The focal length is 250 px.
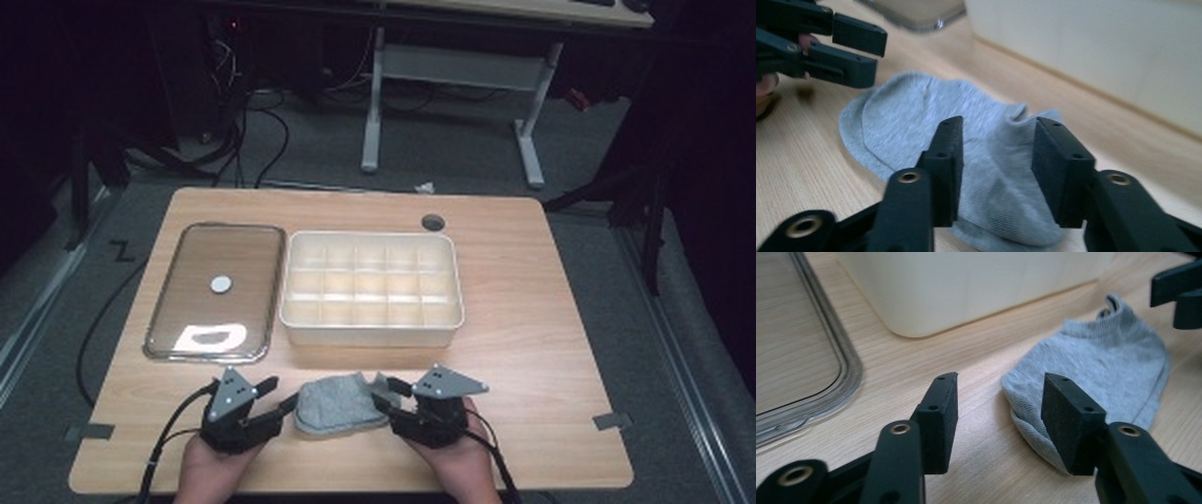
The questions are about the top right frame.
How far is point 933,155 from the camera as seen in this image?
70mm

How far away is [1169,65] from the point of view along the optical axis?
128 mm

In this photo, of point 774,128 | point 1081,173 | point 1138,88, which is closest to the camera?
point 1081,173

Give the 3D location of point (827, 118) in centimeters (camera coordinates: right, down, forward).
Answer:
(-12.4, -0.6, 20.3)

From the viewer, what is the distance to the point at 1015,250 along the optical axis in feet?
0.370

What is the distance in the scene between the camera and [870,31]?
0.651 feet

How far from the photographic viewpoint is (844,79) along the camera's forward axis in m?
0.170

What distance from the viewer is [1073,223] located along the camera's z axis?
7.4 cm

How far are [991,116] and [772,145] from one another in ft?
0.552

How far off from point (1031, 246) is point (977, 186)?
39mm

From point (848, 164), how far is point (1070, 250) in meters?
0.145

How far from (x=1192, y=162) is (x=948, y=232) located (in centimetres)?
14.1

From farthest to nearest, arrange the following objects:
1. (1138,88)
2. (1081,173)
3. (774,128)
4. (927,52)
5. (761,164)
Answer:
(927,52)
(774,128)
(761,164)
(1138,88)
(1081,173)

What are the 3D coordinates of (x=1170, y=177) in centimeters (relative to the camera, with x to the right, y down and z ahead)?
(10.5, 2.8, 13.7)

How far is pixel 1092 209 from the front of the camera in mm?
68

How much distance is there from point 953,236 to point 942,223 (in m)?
0.056

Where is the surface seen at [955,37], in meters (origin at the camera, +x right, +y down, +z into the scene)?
(-0.025, -0.091, 0.261)

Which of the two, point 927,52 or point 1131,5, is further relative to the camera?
point 927,52

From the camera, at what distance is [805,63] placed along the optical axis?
0.157m

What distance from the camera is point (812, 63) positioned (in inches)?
6.29

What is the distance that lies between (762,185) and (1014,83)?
0.192m

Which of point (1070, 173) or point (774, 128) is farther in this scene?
point (774, 128)

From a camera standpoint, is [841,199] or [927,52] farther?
[927,52]
